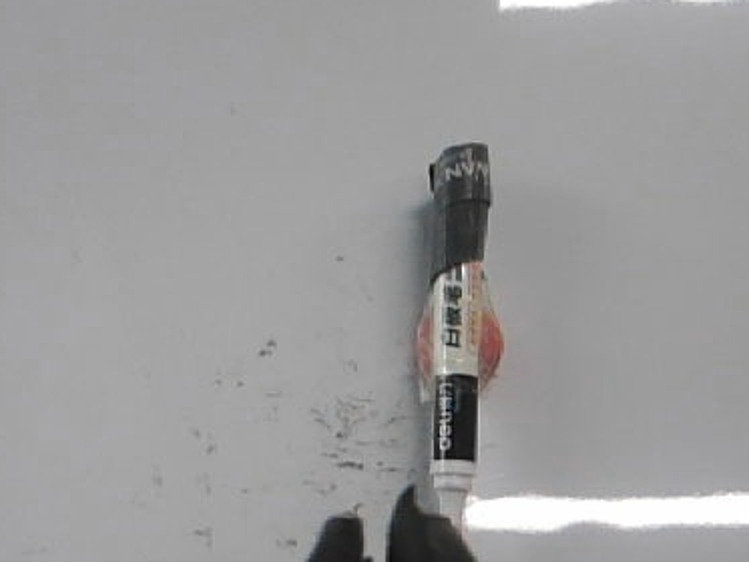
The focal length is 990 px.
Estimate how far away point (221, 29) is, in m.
0.375
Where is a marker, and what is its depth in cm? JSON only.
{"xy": [460, 342], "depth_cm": 32.4}
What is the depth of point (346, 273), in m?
0.356
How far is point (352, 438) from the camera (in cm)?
34.4
